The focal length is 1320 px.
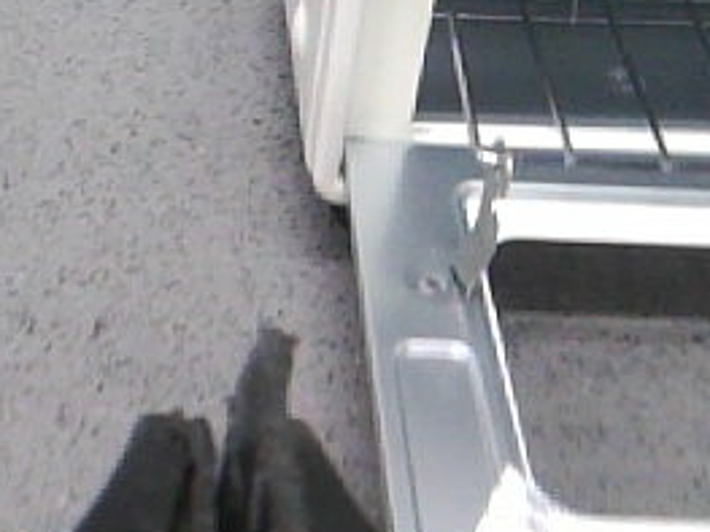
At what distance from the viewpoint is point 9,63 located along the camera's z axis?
440 millimetres

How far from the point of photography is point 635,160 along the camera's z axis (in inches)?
14.50

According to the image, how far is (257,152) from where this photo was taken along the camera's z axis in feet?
1.375

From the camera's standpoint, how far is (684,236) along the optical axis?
1.158 ft

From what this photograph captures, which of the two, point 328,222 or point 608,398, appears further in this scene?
point 328,222

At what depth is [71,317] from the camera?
35.4 cm

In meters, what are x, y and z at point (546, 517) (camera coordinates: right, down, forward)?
(0.039, 0.051, 0.278)

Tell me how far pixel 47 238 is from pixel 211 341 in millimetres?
62

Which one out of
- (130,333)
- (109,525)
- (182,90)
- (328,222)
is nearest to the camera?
(109,525)

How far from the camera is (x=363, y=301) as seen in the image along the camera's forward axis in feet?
1.046

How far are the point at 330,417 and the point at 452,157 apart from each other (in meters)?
0.078

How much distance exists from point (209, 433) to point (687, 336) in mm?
275

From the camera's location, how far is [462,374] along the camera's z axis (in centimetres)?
30.3

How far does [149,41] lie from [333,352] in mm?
160

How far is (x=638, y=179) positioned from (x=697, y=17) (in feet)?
0.366

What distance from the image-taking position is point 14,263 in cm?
36.8

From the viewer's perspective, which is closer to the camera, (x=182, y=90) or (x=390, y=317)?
(x=390, y=317)

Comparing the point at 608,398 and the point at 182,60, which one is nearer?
the point at 608,398

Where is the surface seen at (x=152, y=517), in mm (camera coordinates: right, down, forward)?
(-15, 19, 99)

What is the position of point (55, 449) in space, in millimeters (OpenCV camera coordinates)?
(-73, 45, 320)

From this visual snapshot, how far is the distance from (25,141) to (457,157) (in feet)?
0.462

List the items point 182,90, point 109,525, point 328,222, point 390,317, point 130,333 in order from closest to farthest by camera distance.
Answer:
1. point 109,525
2. point 390,317
3. point 130,333
4. point 328,222
5. point 182,90

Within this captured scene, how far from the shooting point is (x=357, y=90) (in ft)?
1.154
